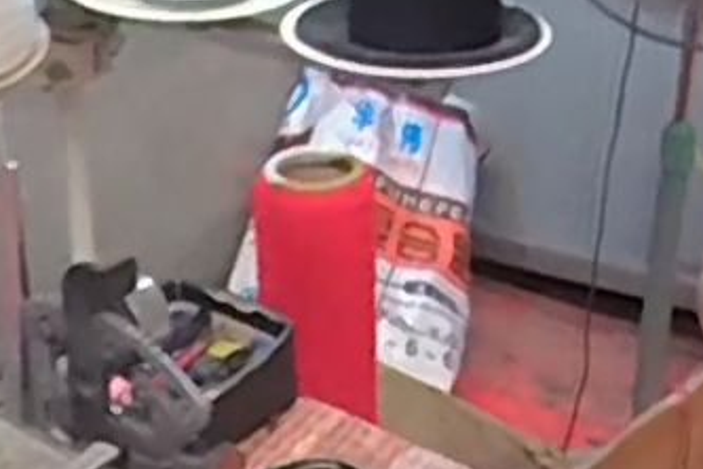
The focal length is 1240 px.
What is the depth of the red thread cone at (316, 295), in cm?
95.8
